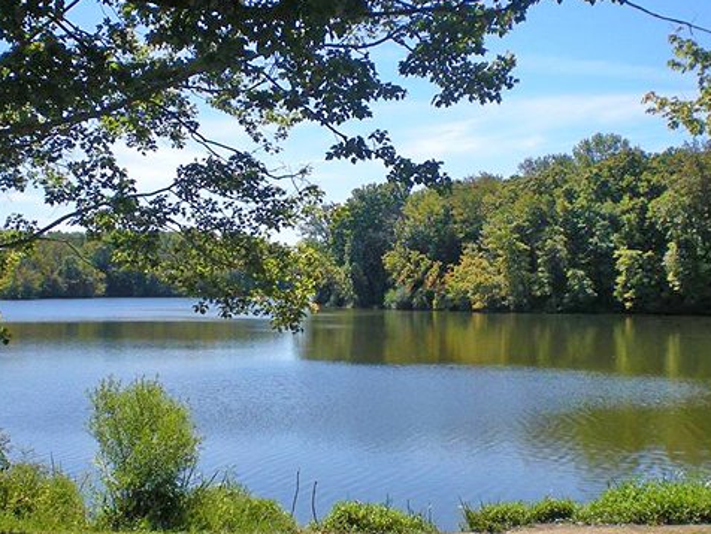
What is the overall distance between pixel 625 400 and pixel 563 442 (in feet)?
20.9

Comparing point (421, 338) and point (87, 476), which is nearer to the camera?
point (87, 476)

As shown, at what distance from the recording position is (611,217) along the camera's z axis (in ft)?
228

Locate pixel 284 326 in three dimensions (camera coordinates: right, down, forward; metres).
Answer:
(-0.80, 0.67, 9.13)

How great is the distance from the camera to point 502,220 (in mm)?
73296

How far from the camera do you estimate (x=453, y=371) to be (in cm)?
3134

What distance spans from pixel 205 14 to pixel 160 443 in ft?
27.3

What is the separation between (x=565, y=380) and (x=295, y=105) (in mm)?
24451

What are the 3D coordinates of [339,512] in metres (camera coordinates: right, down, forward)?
(-0.22, 3.47, 11.67)

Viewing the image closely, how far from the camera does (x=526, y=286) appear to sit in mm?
71208

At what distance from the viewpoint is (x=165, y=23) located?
6.16 metres

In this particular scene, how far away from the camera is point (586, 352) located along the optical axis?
38.0m

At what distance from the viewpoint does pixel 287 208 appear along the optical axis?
27.8 feet

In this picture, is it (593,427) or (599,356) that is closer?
(593,427)

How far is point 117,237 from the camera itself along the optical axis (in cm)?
854

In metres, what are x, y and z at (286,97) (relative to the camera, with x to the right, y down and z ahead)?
(-0.50, -1.21, 5.73)

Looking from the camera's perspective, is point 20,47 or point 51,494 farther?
point 51,494

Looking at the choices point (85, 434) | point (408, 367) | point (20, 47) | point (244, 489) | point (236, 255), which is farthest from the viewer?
point (408, 367)

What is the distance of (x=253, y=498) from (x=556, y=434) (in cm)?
887

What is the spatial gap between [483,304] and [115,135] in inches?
2616

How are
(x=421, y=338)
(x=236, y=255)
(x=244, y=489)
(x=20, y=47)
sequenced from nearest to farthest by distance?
(x=20, y=47) < (x=236, y=255) < (x=244, y=489) < (x=421, y=338)

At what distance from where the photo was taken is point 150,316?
7556 centimetres

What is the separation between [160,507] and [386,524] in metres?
3.30
